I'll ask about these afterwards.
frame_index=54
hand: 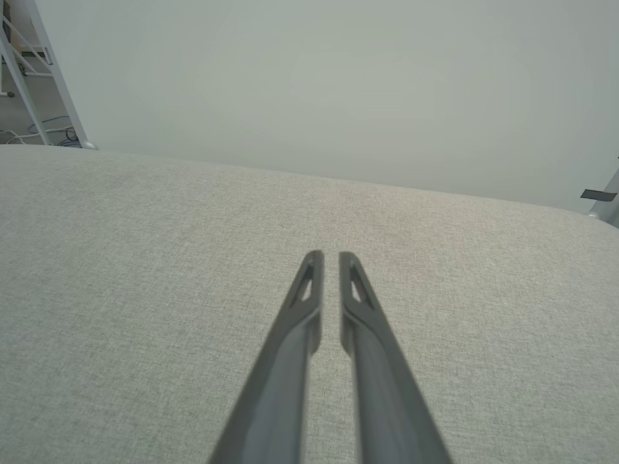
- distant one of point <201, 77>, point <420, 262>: point <201, 77>
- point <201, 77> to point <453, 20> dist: 47.4 centimetres
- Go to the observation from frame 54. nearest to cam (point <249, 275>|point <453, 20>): point <249, 275>
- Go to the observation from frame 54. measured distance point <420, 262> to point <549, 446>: 16.8 centimetres
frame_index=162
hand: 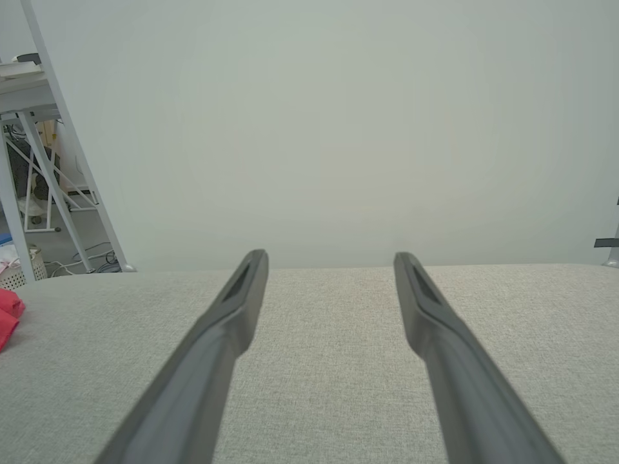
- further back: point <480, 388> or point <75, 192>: point <75, 192>
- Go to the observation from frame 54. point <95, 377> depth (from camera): 21.6 centimetres
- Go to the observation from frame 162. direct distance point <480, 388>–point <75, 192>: 362.0 centimetres
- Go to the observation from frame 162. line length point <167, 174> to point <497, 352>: 73.4 centimetres
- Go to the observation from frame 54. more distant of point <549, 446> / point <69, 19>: point <69, 19>
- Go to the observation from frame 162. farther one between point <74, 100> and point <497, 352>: point <74, 100>
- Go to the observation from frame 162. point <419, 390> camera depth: 26.9 centimetres
